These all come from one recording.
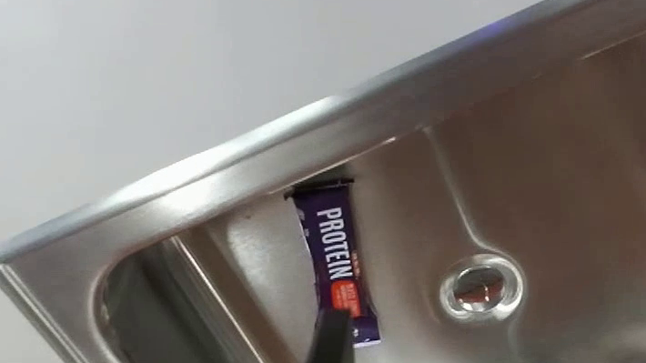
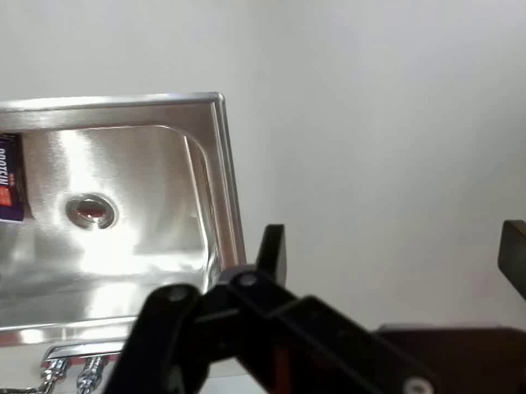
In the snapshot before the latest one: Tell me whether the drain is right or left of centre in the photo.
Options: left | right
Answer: right
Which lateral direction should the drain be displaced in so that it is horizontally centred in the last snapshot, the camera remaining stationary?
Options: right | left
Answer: right
